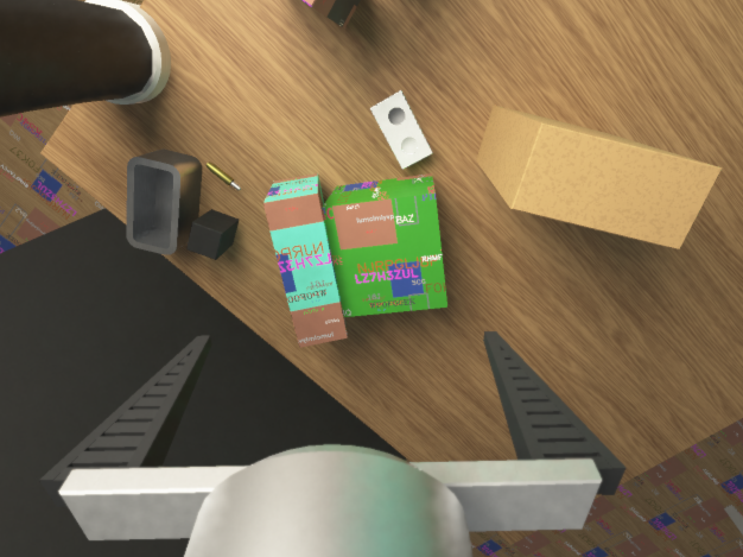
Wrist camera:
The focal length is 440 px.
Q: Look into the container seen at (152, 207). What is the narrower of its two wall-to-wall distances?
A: roughly 3.7 centimeters
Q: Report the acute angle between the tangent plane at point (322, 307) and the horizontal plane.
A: roughly 12 degrees
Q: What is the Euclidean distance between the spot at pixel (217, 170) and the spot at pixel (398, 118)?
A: roughly 18.9 centimeters
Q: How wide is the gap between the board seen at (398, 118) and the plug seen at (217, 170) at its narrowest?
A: roughly 15.7 centimeters
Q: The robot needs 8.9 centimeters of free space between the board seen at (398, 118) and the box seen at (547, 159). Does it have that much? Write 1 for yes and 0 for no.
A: 0
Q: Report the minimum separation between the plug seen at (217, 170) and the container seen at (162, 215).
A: roughly 0.6 centimeters
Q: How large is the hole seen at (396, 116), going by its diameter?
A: roughly 1.6 centimeters
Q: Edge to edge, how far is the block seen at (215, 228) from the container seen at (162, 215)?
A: roughly 1.0 centimeters
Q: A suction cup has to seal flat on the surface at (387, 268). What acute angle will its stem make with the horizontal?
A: roughly 90 degrees
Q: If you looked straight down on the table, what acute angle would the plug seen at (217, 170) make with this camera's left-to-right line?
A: roughly 39 degrees
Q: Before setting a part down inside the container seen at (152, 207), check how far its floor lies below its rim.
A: roughly 3.9 centimeters
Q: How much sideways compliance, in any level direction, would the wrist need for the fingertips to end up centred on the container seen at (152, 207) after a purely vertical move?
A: roughly 23.0 centimeters
